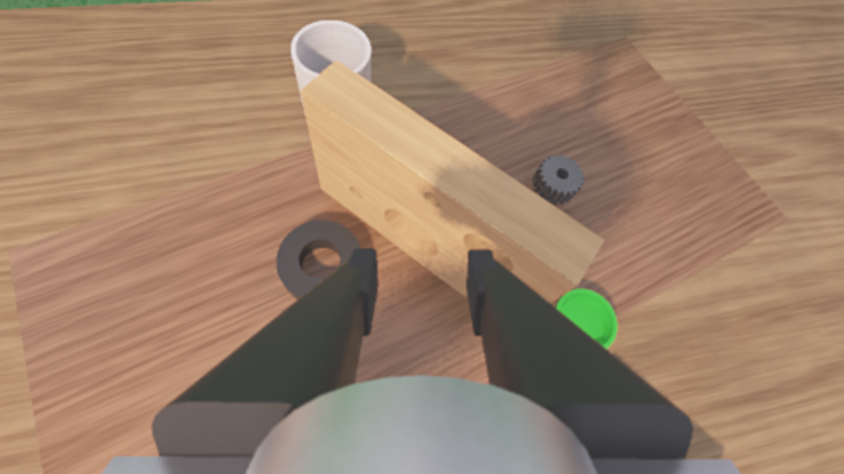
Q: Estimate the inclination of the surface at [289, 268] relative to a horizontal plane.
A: approx. 0°
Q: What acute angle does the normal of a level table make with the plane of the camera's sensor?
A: approx. 67°
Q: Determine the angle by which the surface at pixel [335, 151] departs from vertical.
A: approx. 0°
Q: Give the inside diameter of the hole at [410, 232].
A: approx. 5 centimeters
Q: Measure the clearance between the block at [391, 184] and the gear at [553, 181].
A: approx. 9 centimeters
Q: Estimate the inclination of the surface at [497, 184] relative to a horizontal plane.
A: approx. 0°
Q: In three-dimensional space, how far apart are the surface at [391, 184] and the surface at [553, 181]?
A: approx. 17 centimeters
